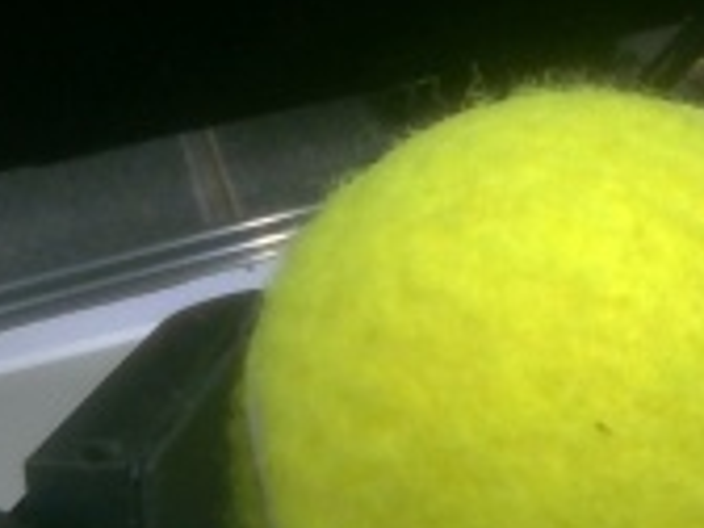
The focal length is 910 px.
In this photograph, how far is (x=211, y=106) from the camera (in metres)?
1.232

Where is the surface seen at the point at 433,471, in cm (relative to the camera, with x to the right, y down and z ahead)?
(0.6, 1.5, 6.6)

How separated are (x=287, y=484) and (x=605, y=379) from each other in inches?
1.08

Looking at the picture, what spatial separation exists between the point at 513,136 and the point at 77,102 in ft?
3.812

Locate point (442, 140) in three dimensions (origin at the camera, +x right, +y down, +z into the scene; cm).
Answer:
(0.8, -1.0, 7.6)

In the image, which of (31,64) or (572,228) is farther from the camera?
(31,64)

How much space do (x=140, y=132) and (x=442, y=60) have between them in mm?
412

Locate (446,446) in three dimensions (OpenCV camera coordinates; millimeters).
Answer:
(7, 13, 66)

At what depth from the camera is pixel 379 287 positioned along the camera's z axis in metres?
0.070

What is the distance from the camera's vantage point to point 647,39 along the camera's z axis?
1.551 metres

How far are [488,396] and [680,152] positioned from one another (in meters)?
0.025

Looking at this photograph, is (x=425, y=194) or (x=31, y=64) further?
(x=31, y=64)

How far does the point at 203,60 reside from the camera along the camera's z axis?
46.20 inches

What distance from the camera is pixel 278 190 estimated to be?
137.2cm

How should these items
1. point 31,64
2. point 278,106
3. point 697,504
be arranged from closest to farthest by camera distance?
point 697,504
point 31,64
point 278,106

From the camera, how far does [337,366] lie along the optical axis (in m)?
0.071

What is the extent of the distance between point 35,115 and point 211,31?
23.3 centimetres

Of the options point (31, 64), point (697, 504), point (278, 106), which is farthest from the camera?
point (278, 106)

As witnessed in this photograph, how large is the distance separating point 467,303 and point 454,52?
124.5 cm

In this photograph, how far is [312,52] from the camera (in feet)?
3.967

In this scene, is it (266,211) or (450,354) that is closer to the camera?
(450,354)

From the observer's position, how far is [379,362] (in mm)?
69

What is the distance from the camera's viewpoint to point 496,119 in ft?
0.245
